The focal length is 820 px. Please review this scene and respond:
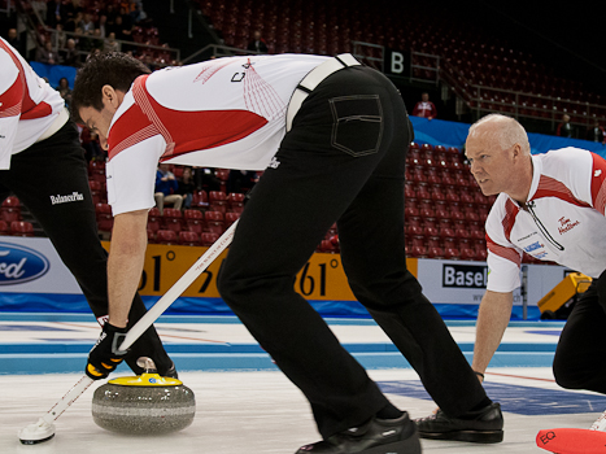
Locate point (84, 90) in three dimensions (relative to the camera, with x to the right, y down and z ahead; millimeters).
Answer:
(-676, -425, 2508)

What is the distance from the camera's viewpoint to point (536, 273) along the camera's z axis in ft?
43.5

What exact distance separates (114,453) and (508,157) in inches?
63.2

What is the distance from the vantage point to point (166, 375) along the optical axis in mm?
2859

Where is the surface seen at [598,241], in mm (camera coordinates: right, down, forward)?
(1093, 55, 3053)

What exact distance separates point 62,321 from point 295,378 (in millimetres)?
7342

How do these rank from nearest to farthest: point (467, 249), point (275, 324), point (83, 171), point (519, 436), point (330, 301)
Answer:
1. point (275, 324)
2. point (519, 436)
3. point (83, 171)
4. point (330, 301)
5. point (467, 249)

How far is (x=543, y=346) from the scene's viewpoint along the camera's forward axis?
697 centimetres

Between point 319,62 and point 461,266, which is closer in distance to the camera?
point 319,62

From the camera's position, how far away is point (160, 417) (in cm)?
239

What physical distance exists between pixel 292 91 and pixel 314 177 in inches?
11.0

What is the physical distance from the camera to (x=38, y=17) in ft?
43.8

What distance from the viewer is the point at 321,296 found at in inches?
471

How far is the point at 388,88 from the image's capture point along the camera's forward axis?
2133 millimetres

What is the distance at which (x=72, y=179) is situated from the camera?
303 cm

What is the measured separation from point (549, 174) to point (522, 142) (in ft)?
0.58

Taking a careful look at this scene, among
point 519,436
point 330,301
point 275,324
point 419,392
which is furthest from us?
point 330,301

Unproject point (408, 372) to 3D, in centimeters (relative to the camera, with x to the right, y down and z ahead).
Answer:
(65, 91, 511)

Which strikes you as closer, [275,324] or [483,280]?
[275,324]

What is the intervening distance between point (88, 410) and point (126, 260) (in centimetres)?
107

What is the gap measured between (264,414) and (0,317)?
255 inches

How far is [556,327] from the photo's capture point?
1045 cm

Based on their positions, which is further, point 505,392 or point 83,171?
point 505,392
